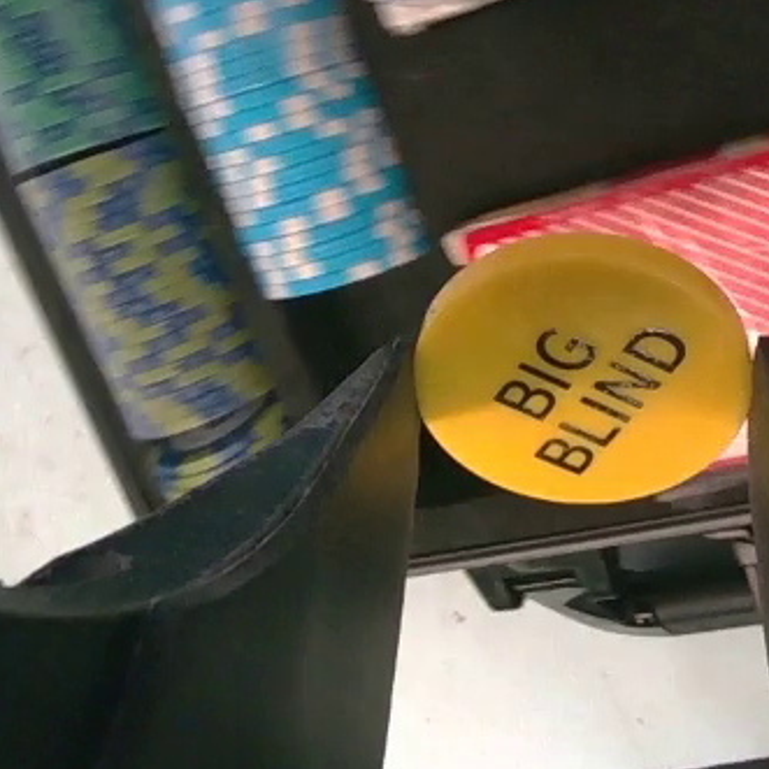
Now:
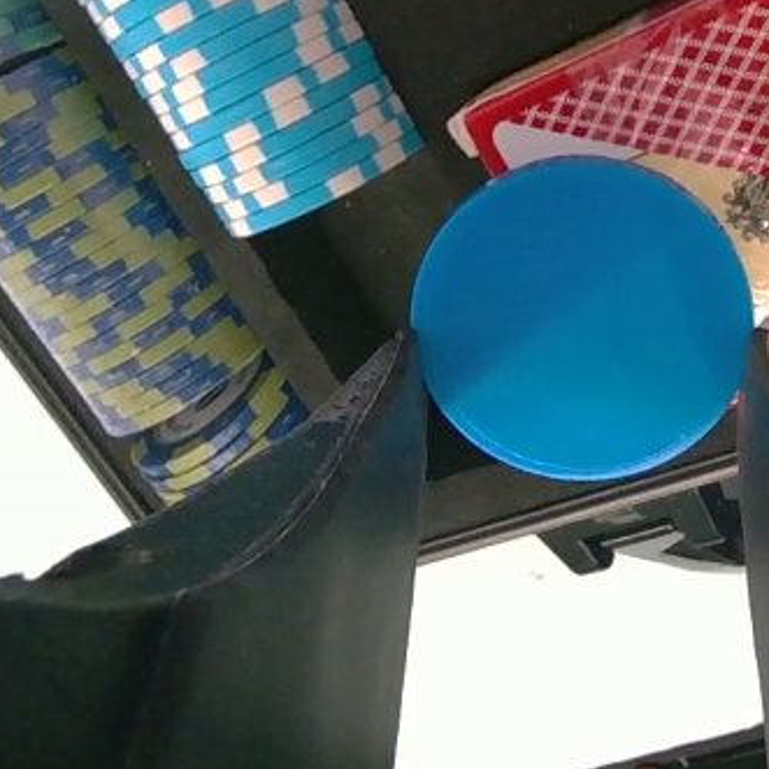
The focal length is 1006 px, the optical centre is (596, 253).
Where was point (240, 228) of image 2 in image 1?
[276, 292]
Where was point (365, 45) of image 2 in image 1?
[399, 171]
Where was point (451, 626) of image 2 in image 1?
hidden
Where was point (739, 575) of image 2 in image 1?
[632, 642]
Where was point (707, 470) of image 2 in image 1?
[612, 534]
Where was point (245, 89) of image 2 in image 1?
[303, 191]
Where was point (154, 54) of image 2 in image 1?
[240, 155]
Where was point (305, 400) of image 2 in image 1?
[298, 433]
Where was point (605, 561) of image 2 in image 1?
[516, 602]
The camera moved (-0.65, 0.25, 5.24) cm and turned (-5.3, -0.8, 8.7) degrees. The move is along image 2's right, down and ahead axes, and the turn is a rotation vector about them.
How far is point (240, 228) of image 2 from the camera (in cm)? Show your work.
In image 1: (276, 292)
Lens distortion: small
With the camera's turn undone = (276, 292) rotated by (5.3, 0.8, -8.7) degrees = (294, 246)
Disparity in x = 294 − 240 = 54 px
Pixels from centre = 294 − 596 = -302 px
Depth = (focal length × move right − pixels from centre × move ahead) / disparity = (1006 × (-0.65) − (-302) × 5.24) / 54 = (-653.9 − (-1582.48)) / 54 = 928.58 / 54 = 17.2 cm
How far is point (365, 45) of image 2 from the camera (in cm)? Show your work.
In image 1: (399, 171)
Lens distortion: small
With the camera's turn undone = (399, 171) rotated by (5.3, 0.8, -8.7) degrees = (394, 107)
Disparity in y = 107 − 45 = 62 px
Pixels from centre = 107 − 253 = -146 px
Depth = (focal length × move down − pixels from centre × move ahead) / disparity = (1006 × 0.25 − (-146) × 5.24) / 62 = (251.5 − (-765.04)) / 62 = 1016.54 / 62 = 16.4 cm
